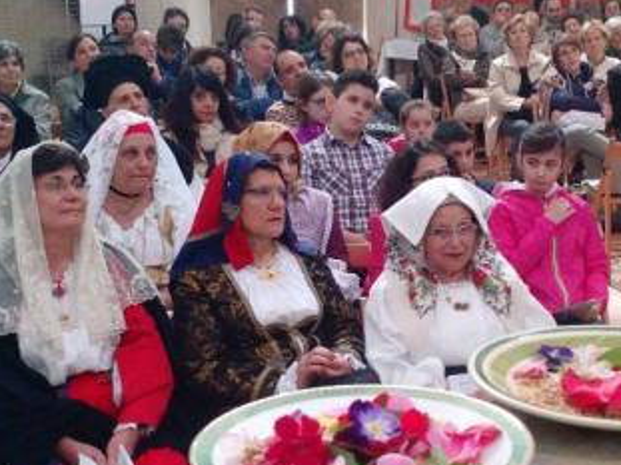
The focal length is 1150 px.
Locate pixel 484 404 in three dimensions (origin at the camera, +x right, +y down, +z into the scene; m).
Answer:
(0.23, 0.22, 1.48)

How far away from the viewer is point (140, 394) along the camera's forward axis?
2886mm

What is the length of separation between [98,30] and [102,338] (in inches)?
303

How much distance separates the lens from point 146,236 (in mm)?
3917

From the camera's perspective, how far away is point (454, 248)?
3.00 m

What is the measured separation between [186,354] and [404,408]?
1637 millimetres

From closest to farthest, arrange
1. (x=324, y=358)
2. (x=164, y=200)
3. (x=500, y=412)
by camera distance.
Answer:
(x=500, y=412) < (x=324, y=358) < (x=164, y=200)

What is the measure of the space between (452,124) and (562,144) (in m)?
0.71

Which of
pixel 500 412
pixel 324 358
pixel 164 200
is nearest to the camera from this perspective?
pixel 500 412

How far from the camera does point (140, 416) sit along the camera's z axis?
9.37ft

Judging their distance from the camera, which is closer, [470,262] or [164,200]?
[470,262]

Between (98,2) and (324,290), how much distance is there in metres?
7.49

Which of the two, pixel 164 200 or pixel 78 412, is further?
pixel 164 200

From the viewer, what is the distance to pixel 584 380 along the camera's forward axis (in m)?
1.49

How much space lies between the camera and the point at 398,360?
9.55ft

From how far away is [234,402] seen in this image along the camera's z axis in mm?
2938

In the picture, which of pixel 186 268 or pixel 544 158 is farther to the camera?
pixel 544 158

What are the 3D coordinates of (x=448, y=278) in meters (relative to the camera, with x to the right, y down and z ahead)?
(0.37, 0.12, 3.05)

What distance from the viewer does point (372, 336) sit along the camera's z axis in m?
2.98

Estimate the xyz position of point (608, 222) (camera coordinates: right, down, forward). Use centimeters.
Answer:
(167, -6, 638)

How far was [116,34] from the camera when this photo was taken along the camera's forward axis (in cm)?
975

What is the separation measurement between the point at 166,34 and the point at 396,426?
322 inches

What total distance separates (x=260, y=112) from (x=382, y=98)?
1.10m
